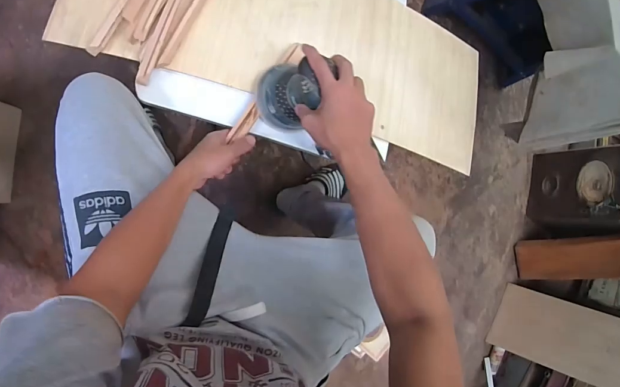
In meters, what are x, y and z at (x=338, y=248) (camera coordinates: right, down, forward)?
(0.049, 0.089, 0.595)

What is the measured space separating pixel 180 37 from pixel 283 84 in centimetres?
19.8

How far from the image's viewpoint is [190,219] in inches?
20.09

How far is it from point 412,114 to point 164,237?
1.879ft

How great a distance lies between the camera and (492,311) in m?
1.608

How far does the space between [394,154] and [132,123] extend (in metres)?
0.984

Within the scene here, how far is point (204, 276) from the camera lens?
1.513 ft

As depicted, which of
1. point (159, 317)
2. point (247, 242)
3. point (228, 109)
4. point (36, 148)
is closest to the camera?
point (159, 317)

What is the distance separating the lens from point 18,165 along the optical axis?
80.6 cm

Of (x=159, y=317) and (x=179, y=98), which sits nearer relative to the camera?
(x=159, y=317)

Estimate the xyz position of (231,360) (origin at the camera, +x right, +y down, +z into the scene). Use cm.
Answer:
(-8.5, 19.9, 39.7)

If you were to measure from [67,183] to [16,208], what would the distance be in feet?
1.985

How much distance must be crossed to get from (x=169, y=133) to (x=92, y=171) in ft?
1.909

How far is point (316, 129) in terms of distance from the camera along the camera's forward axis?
1.574 feet

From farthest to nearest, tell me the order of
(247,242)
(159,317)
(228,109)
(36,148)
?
(36,148)
(228,109)
(247,242)
(159,317)

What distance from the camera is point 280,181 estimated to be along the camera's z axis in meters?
1.090

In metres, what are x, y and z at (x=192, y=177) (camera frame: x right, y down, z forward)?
(-0.165, -0.023, 0.499)

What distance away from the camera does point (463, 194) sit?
1447mm

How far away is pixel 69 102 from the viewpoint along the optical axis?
17.22 inches

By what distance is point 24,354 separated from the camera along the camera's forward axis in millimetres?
196

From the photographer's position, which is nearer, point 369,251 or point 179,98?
point 369,251

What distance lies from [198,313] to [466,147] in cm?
72.2
